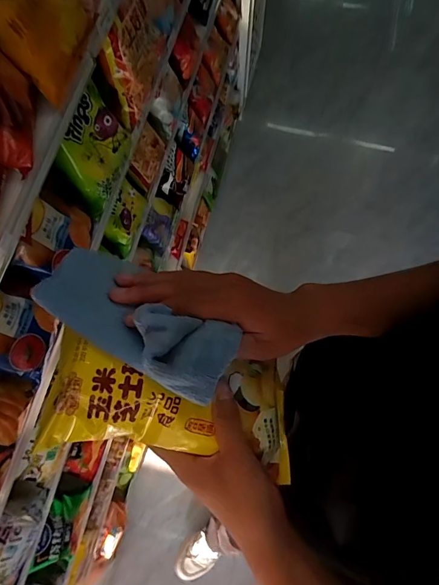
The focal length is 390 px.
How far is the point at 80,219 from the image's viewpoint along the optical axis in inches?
25.51

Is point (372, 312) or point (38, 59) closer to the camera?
point (372, 312)

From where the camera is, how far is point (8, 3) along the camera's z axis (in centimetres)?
40.0

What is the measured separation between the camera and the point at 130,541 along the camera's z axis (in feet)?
4.430

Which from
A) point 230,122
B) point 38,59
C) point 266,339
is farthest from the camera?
point 230,122

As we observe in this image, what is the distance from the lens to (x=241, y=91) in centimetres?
172.7

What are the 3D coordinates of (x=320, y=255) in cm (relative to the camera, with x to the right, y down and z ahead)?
(43.4, -15.9, 168.2)

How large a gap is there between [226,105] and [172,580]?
1.736 meters

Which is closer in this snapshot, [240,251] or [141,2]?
[141,2]

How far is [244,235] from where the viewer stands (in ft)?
5.444

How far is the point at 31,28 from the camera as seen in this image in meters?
0.424

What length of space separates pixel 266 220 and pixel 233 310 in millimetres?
1406

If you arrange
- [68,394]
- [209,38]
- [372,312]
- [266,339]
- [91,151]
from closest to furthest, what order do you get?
[68,394]
[266,339]
[372,312]
[91,151]
[209,38]

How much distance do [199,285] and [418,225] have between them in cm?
167.7

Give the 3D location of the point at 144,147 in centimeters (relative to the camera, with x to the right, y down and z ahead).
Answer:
(-16.7, -32.2, 87.1)

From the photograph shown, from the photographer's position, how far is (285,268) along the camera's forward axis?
5.472 ft

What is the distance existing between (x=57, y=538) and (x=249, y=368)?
69.9 centimetres

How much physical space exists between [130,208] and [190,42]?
493 millimetres

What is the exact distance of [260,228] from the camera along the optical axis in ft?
5.481

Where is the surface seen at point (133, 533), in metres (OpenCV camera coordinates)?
(-0.299, 0.838, 1.360)

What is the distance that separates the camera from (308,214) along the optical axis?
5.601 ft

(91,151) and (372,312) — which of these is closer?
(372,312)

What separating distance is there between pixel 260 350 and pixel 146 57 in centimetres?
57.9
